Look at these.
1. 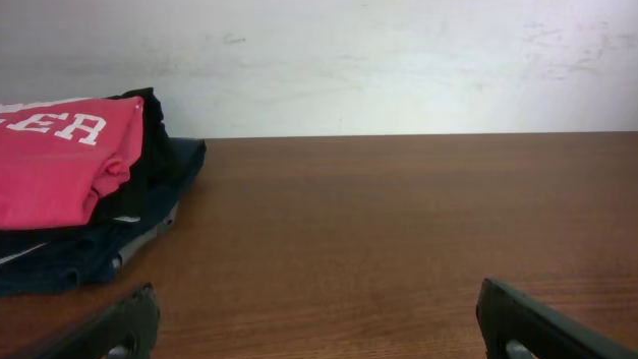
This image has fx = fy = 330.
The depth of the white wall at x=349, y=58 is 57.8 cm.
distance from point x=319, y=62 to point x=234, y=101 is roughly 16.4 cm
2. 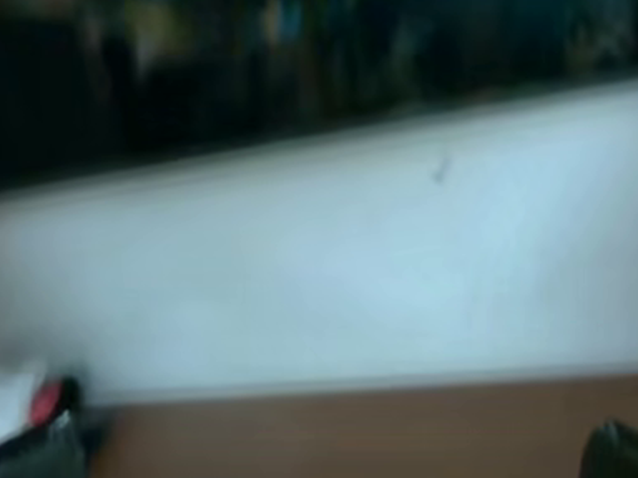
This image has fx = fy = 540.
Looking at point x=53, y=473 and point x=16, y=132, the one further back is point x=16, y=132.
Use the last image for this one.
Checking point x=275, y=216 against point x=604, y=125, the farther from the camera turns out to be point x=275, y=216.
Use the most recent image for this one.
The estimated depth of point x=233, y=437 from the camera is 79.6 cm.
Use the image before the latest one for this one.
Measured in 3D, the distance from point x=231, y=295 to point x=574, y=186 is 52.7 cm.
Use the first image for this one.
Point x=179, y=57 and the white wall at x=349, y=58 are 28.5 cm apart.
